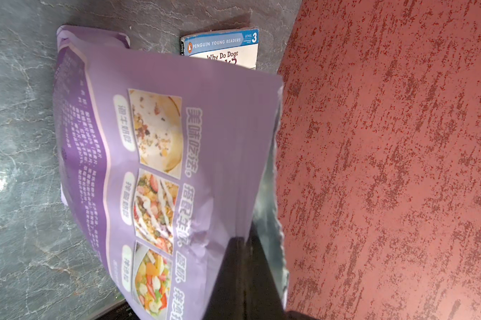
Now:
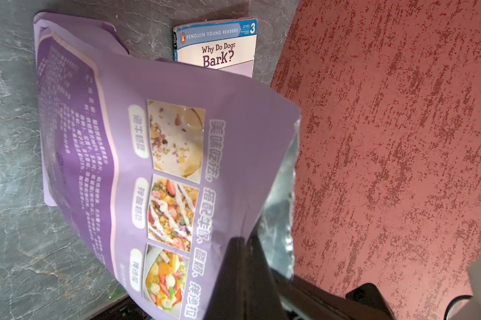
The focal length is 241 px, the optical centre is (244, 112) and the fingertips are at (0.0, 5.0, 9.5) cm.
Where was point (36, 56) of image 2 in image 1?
[56, 63]
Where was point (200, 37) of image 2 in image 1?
[205, 47]
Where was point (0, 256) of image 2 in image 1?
[20, 250]
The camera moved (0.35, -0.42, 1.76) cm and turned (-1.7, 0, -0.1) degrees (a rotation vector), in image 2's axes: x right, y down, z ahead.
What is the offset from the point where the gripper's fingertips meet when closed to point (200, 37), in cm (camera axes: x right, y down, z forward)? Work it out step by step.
In image 1: (205, 47)
Lens distortion: small
With the camera's turn undone = (205, 47) rotated by (1.7, 0, 0.1) degrees = (205, 39)
Shift in x = 205 - 200 = 5 px, too small to triangulate
Depth by eye ≈ 31.6 cm
Right of the camera ≈ -5.7 cm
Down from the camera ≈ -9.2 cm
From the fingertips = (right, down, depth) - fingertips = (-5.7, -9.2, 31.6) - (0.0, 5.0, 9.5) = (-5.7, -14.2, 22.1) cm
Would the fingertips close on that exact spot? no
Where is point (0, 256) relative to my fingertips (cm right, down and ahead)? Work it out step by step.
In image 1: (20, 250)
Lens distortion: small
With the camera's turn undone = (20, 250) rotated by (1.7, 0, 0.1) degrees = (23, 240)
Shift in x = 23 - 0 = 23 px
Pixels from centre = 23 - 244 = -221 px
Depth = (focal length × move right - pixels from centre × move ahead) / shift = (241 × 0.35 - (-221) × 1.76) / 23 = (84.35 - (-388.96)) / 23 = 473.31 / 23 = 20.6 cm
Right of the camera ≈ -20.9 cm
Down from the camera ≈ 11.6 cm
From the fingertips = (right, down, depth) - fingertips = (-20.9, 11.6, 20.6) - (0.0, 5.0, 9.5) = (-20.9, 6.6, 11.1) cm
Would the fingertips close on that exact spot? no
